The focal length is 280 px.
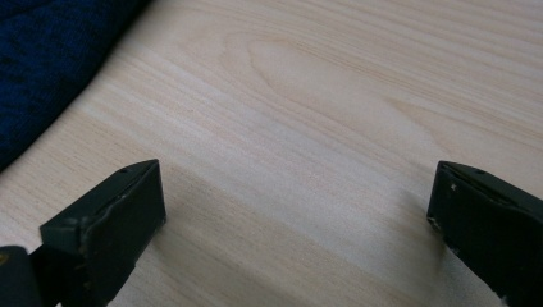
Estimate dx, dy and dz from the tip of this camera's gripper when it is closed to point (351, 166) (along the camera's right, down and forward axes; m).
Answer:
(0.022, -0.001, -0.005)

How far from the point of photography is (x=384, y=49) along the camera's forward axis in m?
0.14

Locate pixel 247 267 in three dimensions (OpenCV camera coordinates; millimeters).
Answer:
(-8, 38, 91)

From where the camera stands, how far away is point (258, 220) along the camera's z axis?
0.10 metres

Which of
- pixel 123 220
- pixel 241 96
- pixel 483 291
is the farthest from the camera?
pixel 241 96

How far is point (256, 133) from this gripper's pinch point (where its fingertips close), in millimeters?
21

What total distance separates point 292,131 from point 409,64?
67 mm

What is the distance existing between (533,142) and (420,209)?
0.06 metres

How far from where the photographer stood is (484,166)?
0.11 meters

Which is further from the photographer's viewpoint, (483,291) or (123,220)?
(483,291)

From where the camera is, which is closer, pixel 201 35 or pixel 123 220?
pixel 123 220

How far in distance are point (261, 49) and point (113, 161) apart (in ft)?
0.27

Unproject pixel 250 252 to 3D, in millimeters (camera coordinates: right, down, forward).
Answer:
(-7, 34, 94)

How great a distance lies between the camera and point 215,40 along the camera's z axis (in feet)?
0.46

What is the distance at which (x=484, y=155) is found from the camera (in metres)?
0.11

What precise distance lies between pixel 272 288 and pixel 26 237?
87mm

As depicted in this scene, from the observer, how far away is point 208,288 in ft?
0.29

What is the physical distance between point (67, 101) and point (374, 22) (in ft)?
0.50

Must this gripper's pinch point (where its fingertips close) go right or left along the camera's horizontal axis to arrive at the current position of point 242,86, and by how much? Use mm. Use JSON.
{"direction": "left", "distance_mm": 22}

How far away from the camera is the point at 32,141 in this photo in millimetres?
112

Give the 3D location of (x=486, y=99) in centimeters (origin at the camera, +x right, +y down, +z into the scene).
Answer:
(9.5, -2.4, 12.2)

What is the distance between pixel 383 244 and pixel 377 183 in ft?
0.07

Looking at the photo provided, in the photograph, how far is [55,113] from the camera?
0.383ft

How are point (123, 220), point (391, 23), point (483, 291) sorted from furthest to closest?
1. point (391, 23)
2. point (483, 291)
3. point (123, 220)

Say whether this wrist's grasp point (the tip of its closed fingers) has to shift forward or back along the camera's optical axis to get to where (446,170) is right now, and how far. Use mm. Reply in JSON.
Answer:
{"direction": "back", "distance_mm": 35}

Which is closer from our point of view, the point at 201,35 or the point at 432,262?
the point at 432,262

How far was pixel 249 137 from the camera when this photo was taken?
0.11 metres
